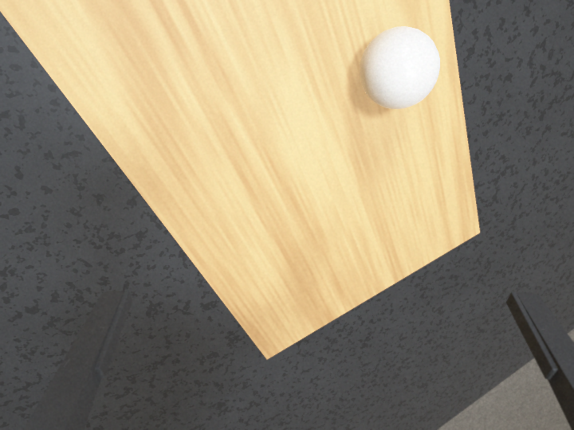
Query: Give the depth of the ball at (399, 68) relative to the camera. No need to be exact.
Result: ~21 cm.
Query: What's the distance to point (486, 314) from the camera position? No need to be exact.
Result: ~42 cm.
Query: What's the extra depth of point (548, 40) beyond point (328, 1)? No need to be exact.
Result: ~6 cm.
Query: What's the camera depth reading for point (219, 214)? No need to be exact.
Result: ~26 cm.
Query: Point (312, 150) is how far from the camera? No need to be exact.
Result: ~26 cm.
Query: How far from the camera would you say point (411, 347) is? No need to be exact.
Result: ~40 cm.
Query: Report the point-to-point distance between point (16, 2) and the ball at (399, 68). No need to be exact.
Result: ~17 cm.
